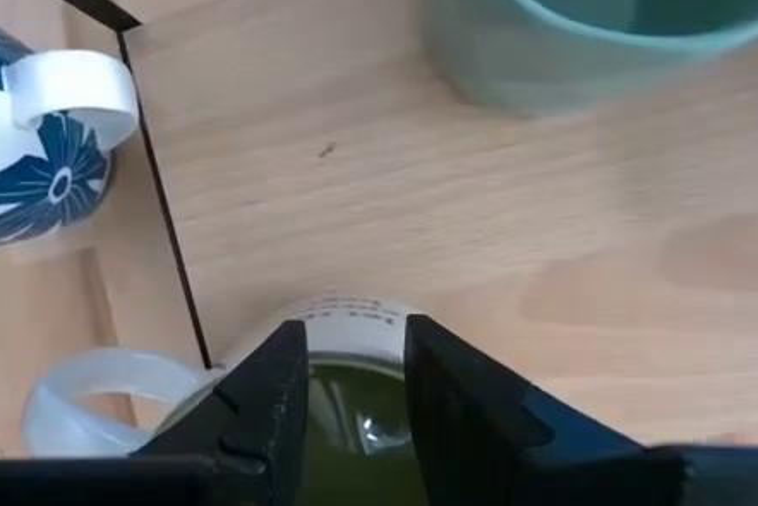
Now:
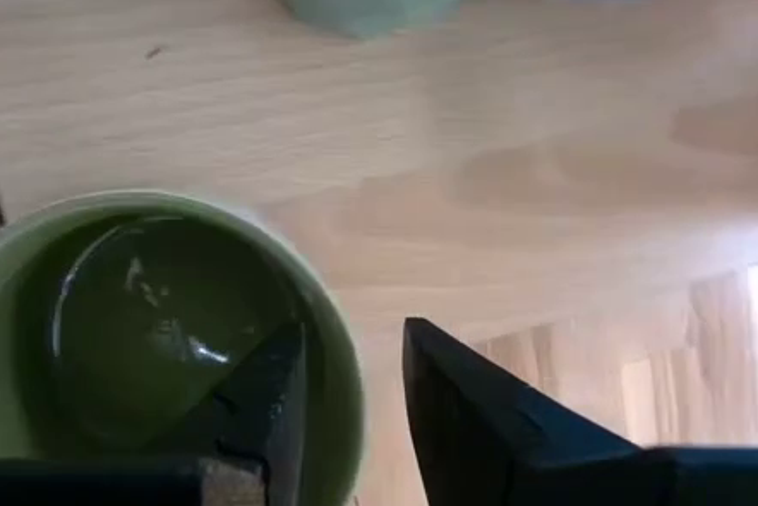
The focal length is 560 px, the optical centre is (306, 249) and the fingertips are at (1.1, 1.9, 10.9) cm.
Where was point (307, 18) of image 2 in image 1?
[477, 101]
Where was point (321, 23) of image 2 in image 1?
[493, 106]
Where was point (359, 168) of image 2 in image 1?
[539, 252]
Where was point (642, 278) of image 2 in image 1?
out of view
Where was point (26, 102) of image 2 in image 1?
[211, 207]
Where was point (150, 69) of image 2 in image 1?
[323, 167]
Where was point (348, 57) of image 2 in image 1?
[523, 136]
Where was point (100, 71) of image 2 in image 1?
[276, 173]
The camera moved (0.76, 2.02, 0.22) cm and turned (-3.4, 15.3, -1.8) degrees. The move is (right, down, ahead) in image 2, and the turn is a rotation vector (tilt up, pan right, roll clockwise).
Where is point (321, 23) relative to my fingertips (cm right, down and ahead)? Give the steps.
In image 1: (493, 106)
Lens distortion: small
With the camera's turn undone = (493, 106) rotated by (3.4, -15.3, 1.8) degrees = (343, 82)
Parallax in y = 82 − 23 = 59 px
Pixels from centre = 82 − 249 = -167 px
Depth = (focal length × move down − pixels from centre × move ahead) / parallax = (560 × 2.02 − (-167) × 0.22) / 59 = (1131.2 − (-36.74)) / 59 = 1167.94 / 59 = 19.8 cm
Right of the camera = (x − centre x) × depth / focal length = (321 − 306) × 19.8 / 560 = 0.5 cm
Down from the camera = (y − centre y) × depth / focal length = (23 − 249) × 19.8 / 560 = -8.0 cm
From the fingertips = (right, down, depth) − fingertips = (0.5, -8.0, 19.8) − (1.1, 1.9, 10.9) = (-0.6, -9.9, 8.9) cm
Would closing now pinch that exact spot? no
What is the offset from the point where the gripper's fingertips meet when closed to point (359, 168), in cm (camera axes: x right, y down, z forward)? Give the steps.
In image 1: (539, 252)
Lens distortion: small
With the camera's turn undone = (539, 252) rotated by (3.4, -15.3, 1.8) degrees = (378, 224)
Parallax in y = 224 − 168 = 56 px
Pixels from centre = 224 − 249 = -25 px
Depth = (focal length × move down − pixels from centre × move ahead) / parallax = (560 × 2.02 − (-25) × 0.22) / 56 = (1131.2 − (-5.5)) / 56 = 1136.7 / 56 = 20.3 cm
Right of the camera = (x − centre x) × depth / focal length = (359 − 306) × 20.3 / 560 = 1.9 cm
Down from the camera = (y − centre y) × depth / focal length = (168 − 249) × 20.3 / 560 = -2.9 cm
From the fingertips = (right, down, depth) − fingertips = (1.9, -2.9, 20.3) − (1.1, 1.9, 10.9) = (0.8, -4.8, 9.4) cm
Would closing now pinch that exact spot? no
